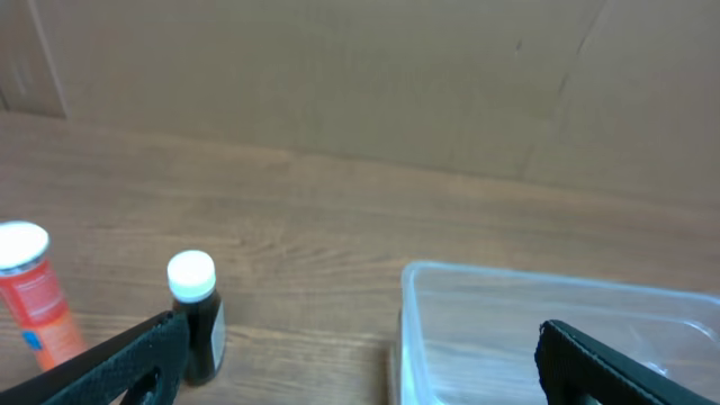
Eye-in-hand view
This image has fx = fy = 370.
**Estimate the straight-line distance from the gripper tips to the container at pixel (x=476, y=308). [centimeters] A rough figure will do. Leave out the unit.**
28

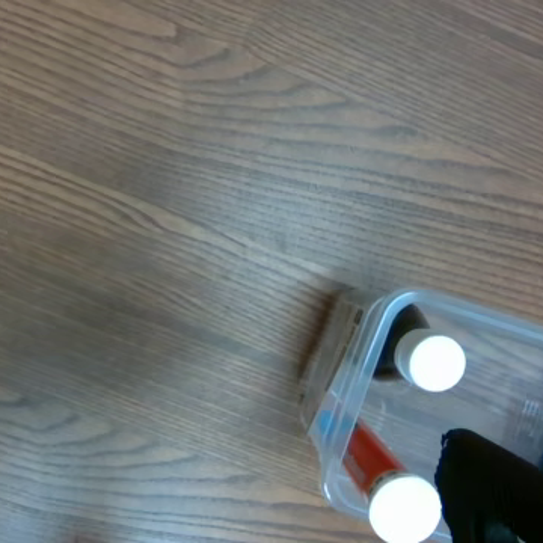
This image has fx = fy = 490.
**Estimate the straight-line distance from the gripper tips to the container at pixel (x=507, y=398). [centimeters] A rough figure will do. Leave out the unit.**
37

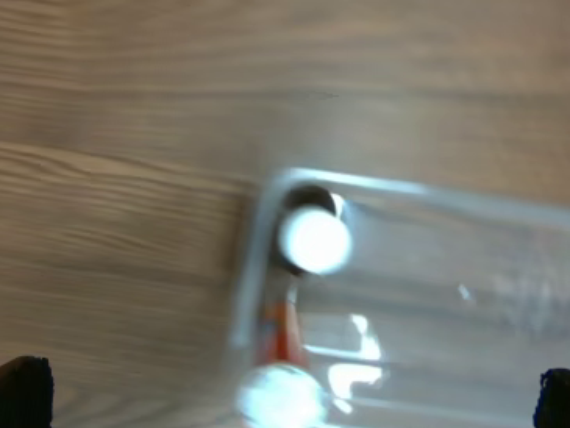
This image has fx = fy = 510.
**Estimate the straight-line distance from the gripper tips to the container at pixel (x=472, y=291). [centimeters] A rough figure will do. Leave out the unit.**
30

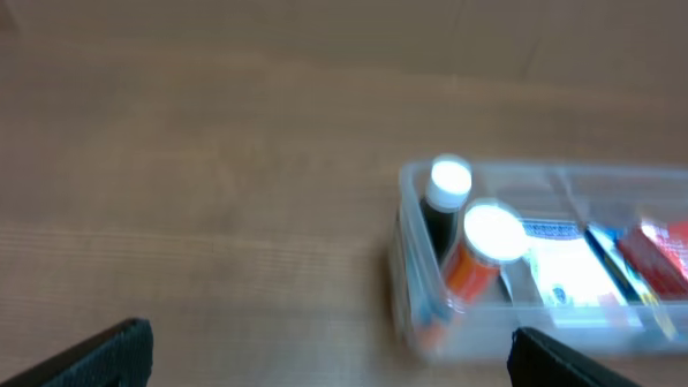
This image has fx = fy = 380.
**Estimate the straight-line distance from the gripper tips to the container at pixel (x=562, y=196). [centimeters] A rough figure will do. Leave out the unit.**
31

